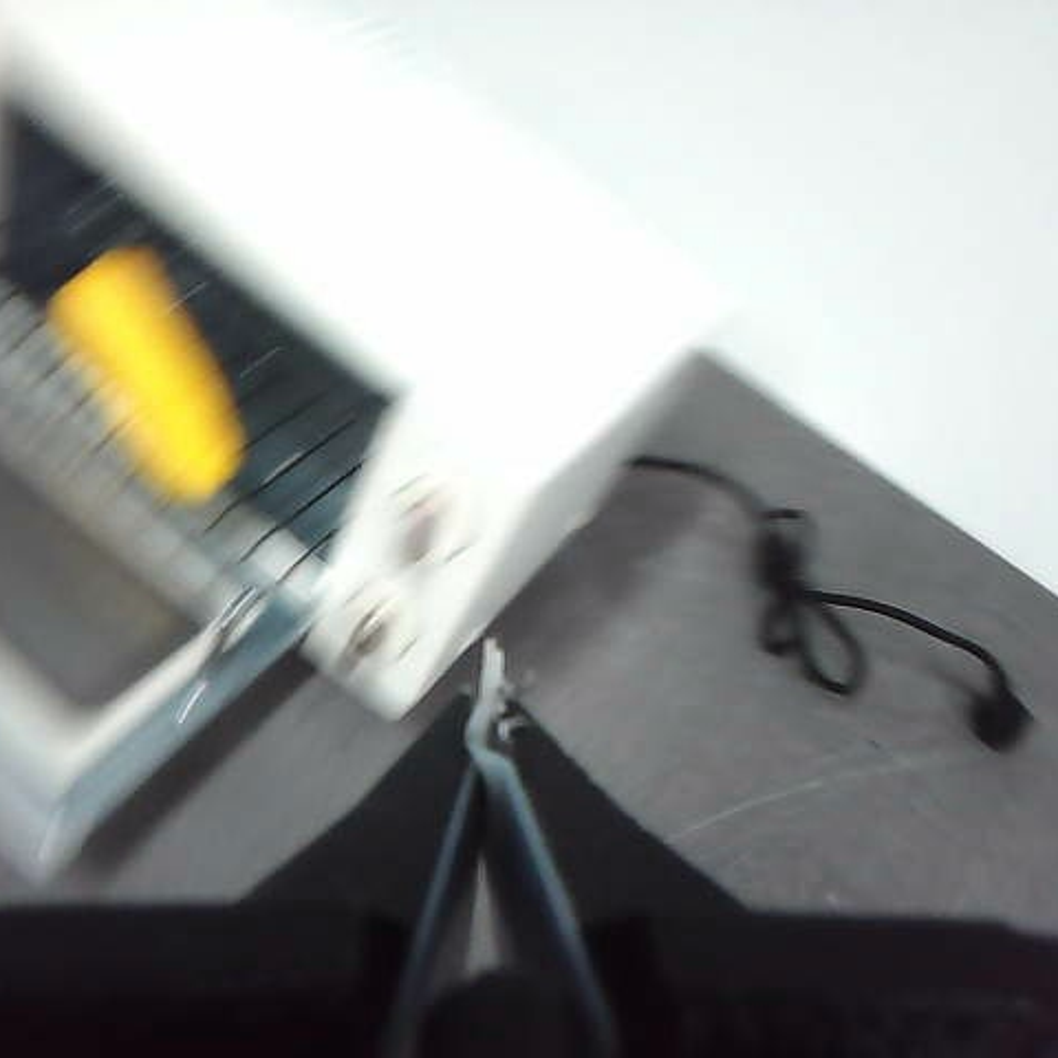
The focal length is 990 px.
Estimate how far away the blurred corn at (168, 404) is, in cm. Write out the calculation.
True span ≈ 13.0 cm
Edges: (88, 265), (218, 492)
Span in pixels = √((218 - 88)² + (492 - 265)²) = 262 px
Depth = focal length × true span / span in pixels = 990 × 13.0 / 262 = 49.1 cm
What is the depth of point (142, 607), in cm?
50.6
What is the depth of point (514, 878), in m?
0.101
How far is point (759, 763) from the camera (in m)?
0.601
